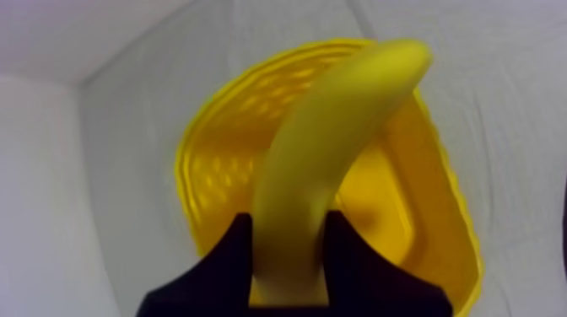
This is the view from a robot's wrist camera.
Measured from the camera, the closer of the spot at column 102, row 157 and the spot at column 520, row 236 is the spot at column 520, row 236.
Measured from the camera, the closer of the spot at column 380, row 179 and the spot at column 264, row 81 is the spot at column 264, row 81.
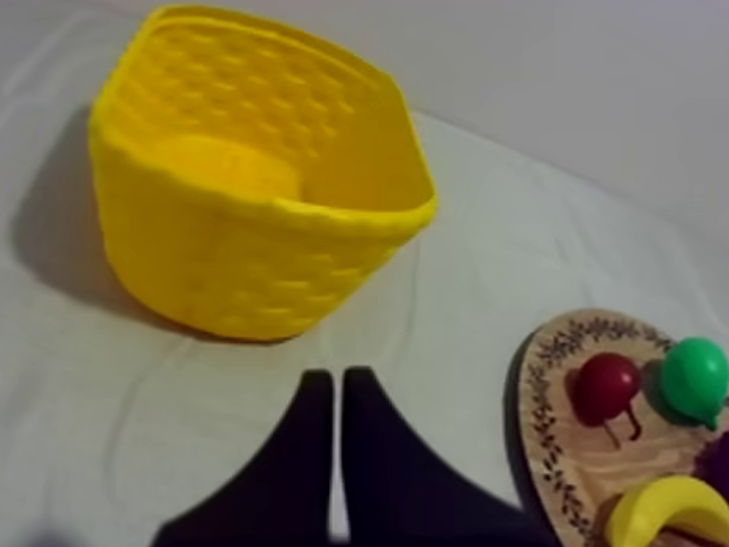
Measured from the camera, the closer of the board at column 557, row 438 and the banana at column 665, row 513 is the banana.
